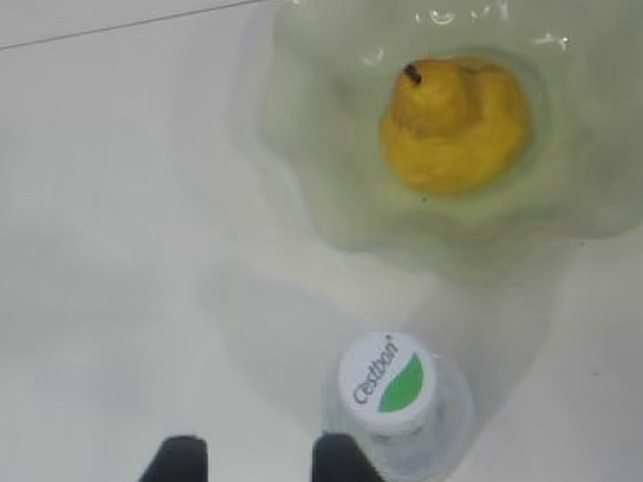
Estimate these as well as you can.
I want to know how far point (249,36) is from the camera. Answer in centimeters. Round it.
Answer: 52 cm, roughly.
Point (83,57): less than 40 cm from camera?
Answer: No
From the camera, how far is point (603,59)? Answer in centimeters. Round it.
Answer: It's roughly 46 cm from the lens.
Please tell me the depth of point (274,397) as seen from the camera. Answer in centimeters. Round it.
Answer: The camera is 45 cm from point (274,397).
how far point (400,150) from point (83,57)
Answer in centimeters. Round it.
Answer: Roughly 23 cm.
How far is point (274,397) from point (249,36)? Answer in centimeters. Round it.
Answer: Looks like 23 cm.
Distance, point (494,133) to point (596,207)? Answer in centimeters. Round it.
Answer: Somewhere around 7 cm.
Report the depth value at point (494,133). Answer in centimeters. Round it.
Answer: It's about 42 cm away.
